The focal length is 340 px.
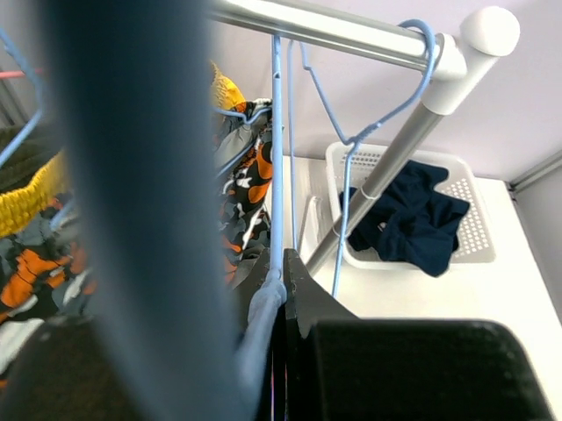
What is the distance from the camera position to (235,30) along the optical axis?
0.497 metres

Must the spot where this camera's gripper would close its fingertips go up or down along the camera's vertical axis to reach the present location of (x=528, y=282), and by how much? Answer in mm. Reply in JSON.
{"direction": "down", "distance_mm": 150}

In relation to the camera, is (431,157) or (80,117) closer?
(80,117)

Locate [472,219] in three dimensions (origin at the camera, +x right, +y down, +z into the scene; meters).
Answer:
(0.421, 0.017, 0.742)

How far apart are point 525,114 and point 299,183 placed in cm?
49.3

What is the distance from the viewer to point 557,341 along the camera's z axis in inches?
29.18

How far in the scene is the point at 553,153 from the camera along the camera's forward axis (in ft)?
2.731

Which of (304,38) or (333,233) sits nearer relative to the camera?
(304,38)

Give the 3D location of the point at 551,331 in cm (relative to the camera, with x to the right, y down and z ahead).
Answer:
(60.5, 26.9, 74.8)

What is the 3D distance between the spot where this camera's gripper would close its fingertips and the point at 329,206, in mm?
592

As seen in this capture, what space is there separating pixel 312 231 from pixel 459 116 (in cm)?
38.7

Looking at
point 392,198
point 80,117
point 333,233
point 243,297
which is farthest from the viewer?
point 392,198

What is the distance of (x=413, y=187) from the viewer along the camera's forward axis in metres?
0.727

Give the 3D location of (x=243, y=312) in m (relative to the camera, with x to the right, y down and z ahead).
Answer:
(-0.009, 0.023, 0.078)

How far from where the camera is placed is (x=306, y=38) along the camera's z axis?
0.634ft

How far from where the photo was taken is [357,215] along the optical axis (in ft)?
1.247

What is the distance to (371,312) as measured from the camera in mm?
660

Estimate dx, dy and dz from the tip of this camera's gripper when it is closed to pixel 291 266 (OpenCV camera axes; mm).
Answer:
(5, 1, -35)

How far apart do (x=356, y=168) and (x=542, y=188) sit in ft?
1.810

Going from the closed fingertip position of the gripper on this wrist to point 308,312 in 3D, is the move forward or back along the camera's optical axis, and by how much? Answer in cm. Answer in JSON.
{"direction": "back", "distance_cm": 7.2}

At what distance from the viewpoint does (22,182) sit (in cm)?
29.9

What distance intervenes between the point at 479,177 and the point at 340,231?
0.711 m

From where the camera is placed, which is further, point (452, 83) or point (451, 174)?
point (451, 174)

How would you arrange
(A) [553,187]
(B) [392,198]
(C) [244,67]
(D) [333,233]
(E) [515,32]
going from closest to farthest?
(E) [515,32], (D) [333,233], (C) [244,67], (B) [392,198], (A) [553,187]

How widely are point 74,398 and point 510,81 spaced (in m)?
0.772

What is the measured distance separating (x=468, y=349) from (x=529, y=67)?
0.745 metres

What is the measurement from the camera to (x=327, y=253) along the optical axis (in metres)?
0.487
